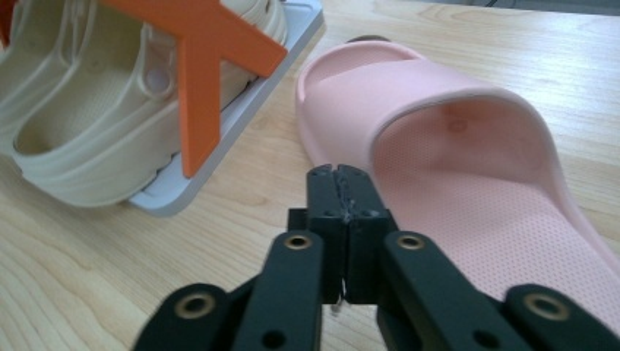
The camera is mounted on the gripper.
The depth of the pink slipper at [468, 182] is 18.0 cm.
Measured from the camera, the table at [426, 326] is 5.4 cm away.
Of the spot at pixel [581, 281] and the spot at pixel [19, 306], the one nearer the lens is the spot at pixel [581, 281].
